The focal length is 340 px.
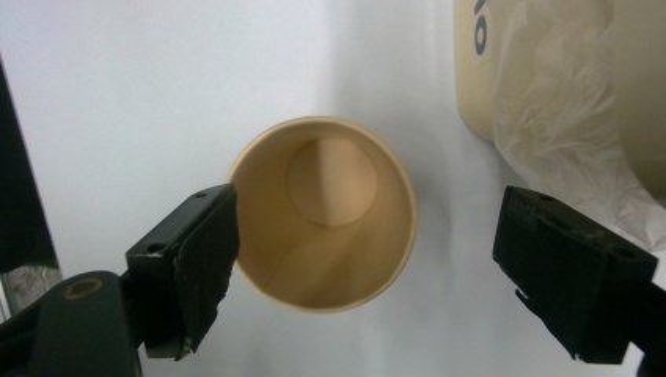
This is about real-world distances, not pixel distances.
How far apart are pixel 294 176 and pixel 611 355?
0.161m

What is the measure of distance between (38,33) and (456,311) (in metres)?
0.303

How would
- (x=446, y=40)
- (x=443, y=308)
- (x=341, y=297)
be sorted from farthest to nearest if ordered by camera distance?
(x=443, y=308) > (x=446, y=40) > (x=341, y=297)

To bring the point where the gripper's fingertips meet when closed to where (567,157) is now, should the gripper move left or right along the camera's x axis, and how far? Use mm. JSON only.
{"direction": "right", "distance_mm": 51}

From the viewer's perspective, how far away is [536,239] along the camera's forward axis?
0.255 feet

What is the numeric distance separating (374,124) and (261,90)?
68mm

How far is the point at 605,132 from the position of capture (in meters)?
0.069

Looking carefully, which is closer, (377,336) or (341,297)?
(341,297)

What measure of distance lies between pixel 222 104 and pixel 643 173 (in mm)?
190

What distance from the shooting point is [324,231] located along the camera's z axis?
0.654 feet

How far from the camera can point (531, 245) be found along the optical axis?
0.079 meters

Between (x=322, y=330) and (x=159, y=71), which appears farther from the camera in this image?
(x=322, y=330)

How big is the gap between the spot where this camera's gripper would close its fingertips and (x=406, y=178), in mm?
21

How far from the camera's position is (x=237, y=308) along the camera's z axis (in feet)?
0.741

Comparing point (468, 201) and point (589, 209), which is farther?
point (468, 201)

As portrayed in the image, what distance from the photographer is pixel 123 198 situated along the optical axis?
0.217 metres

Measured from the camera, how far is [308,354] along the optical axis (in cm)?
22.9

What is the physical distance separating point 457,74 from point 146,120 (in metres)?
0.182

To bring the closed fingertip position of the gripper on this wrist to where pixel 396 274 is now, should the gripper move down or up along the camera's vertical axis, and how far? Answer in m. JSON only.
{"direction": "down", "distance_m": 0.025}

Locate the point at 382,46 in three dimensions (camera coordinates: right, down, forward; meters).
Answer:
(0.028, -0.078, 0.188)

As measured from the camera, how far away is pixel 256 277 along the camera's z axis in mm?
135

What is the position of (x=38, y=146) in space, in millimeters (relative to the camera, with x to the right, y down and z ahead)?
(-186, -26, 215)

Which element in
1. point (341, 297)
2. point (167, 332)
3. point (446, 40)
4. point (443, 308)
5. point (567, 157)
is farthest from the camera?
point (443, 308)

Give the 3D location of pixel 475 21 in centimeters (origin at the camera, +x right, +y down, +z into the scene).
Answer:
(6.0, -7.0, 14.3)

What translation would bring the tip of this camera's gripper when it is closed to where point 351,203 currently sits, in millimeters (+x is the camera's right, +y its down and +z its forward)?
(2, 3, 90)

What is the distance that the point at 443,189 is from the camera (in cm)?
20.0

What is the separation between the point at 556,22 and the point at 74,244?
28.0 cm
